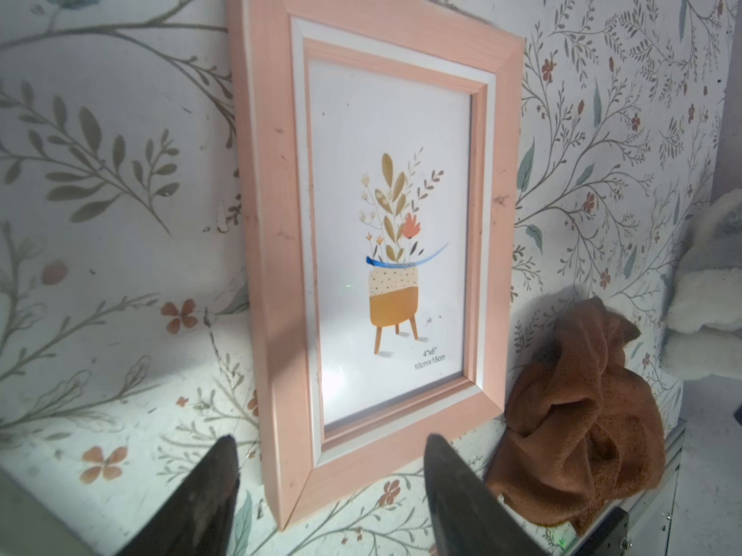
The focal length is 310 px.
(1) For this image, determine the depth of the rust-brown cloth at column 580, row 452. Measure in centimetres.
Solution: 19.6 cm
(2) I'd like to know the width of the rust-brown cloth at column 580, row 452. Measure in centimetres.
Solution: 11.8 cm
